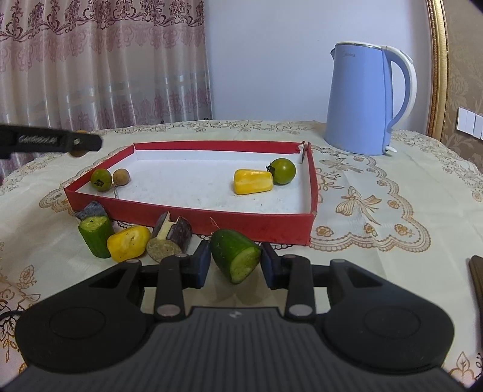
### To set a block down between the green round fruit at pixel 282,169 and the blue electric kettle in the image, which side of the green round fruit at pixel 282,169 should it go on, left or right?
right

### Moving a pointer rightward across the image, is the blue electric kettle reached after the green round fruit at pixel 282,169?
yes

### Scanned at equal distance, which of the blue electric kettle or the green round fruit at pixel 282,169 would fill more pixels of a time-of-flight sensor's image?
the blue electric kettle

